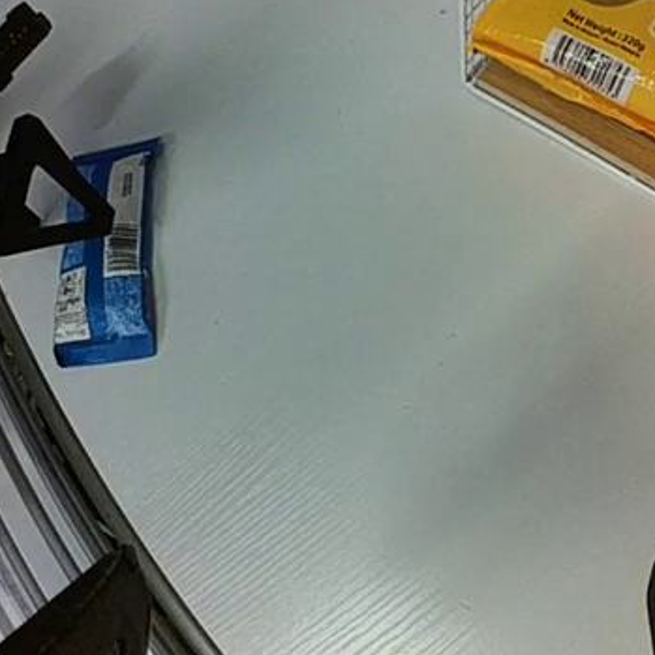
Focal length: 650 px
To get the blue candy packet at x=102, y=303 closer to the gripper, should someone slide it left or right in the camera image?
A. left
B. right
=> B.
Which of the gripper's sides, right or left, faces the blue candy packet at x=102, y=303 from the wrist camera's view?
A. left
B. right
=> A.
